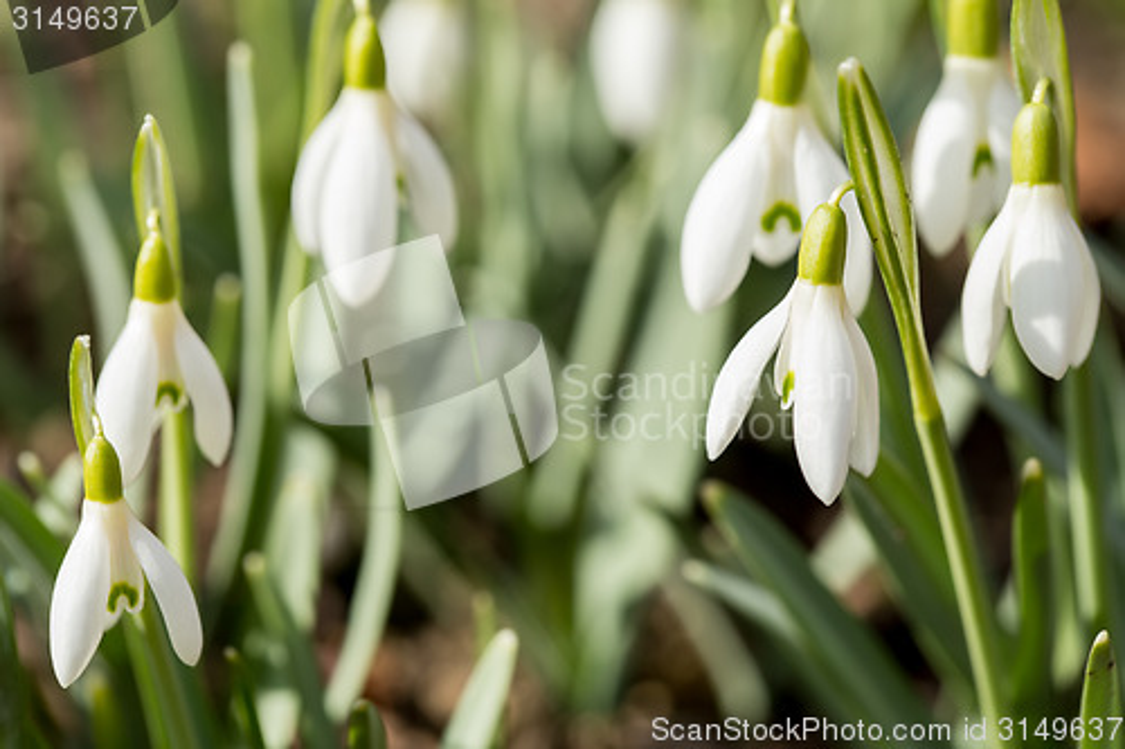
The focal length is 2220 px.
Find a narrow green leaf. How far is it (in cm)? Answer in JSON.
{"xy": [1031, 592], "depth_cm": 26.8}
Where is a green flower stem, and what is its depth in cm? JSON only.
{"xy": [1087, 502], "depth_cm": 26.8}
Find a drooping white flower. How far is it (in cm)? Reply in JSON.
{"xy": [768, 187], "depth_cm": 25.1}
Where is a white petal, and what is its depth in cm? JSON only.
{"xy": [824, 396], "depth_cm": 22.5}
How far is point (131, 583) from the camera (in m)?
0.225
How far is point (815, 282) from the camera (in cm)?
22.8
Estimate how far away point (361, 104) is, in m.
0.268
